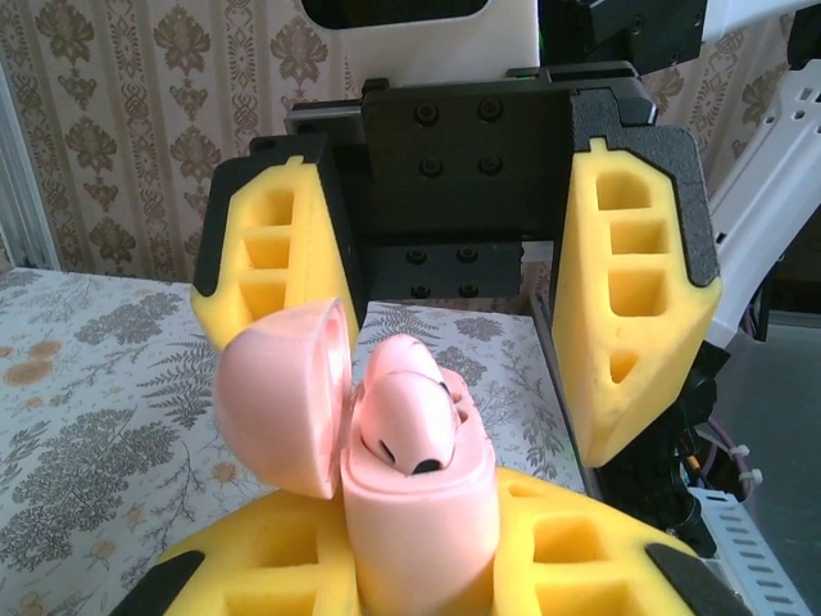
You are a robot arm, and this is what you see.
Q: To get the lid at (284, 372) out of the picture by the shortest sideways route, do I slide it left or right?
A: left
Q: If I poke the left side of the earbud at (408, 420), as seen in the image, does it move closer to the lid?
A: no
